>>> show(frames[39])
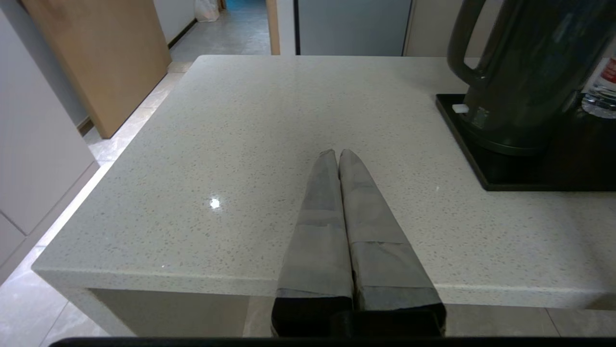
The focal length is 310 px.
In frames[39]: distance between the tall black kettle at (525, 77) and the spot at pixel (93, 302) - 60 centimetres
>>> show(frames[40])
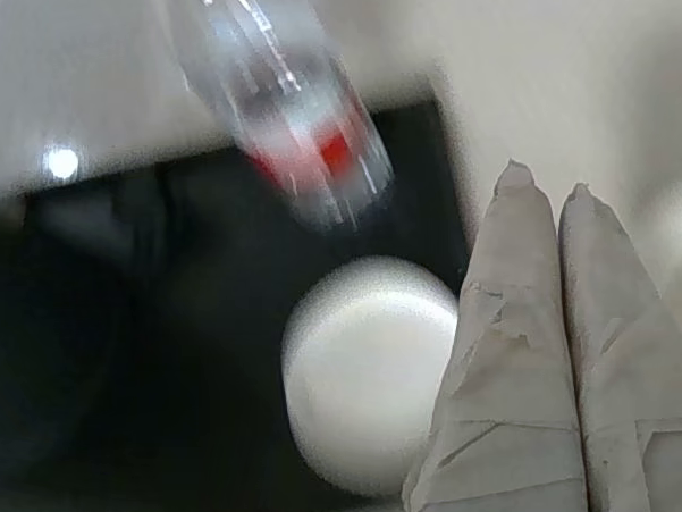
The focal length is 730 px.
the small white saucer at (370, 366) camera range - 40 centimetres
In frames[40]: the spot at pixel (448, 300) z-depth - 40 centimetres
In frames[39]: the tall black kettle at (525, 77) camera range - 38 centimetres
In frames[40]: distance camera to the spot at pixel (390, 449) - 38 centimetres
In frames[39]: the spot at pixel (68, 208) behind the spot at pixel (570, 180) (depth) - 97 centimetres
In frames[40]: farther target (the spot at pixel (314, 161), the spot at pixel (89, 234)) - The spot at pixel (89, 234)
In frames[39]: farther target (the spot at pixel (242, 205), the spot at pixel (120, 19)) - The spot at pixel (120, 19)
